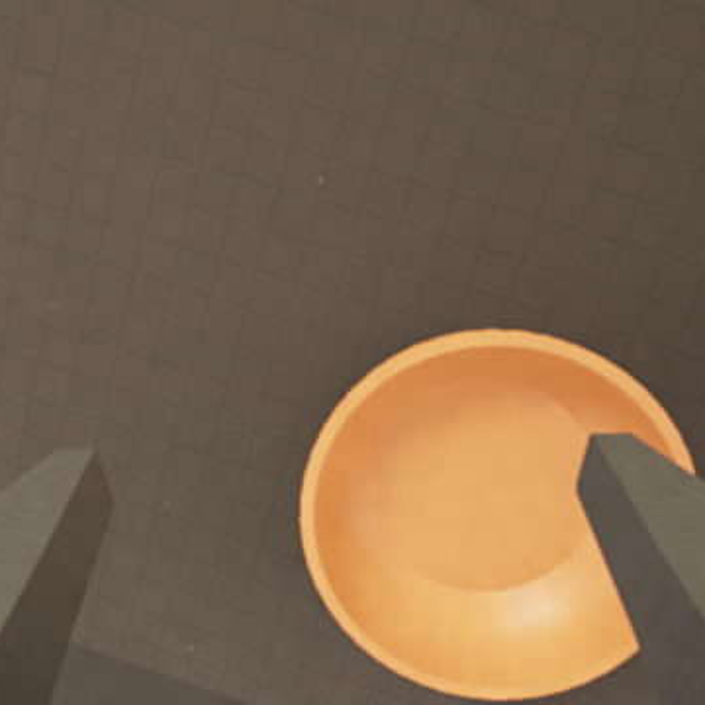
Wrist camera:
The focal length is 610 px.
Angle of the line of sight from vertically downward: 11°
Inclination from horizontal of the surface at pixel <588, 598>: 52°
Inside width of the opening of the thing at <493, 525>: 10.8 centimetres
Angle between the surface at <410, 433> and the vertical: 90°
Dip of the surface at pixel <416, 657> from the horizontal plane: 84°
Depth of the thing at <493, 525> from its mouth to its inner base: 2.8 centimetres
